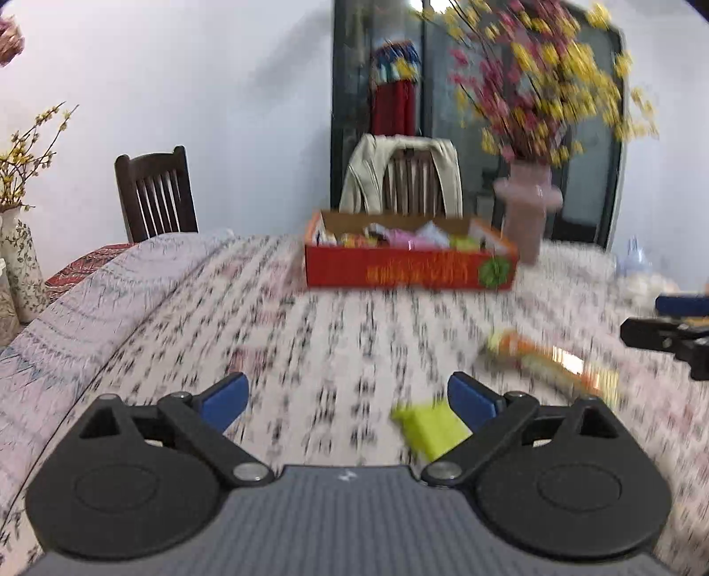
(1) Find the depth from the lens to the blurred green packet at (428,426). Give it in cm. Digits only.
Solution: 22.9
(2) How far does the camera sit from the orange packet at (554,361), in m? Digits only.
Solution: 0.286
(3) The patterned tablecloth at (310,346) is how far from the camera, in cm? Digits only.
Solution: 34.9
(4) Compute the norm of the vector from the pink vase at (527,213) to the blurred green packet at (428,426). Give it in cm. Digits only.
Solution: 50.3
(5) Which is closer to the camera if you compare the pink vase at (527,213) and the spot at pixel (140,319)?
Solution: spot at pixel (140,319)
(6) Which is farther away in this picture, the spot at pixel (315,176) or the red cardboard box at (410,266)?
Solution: spot at pixel (315,176)
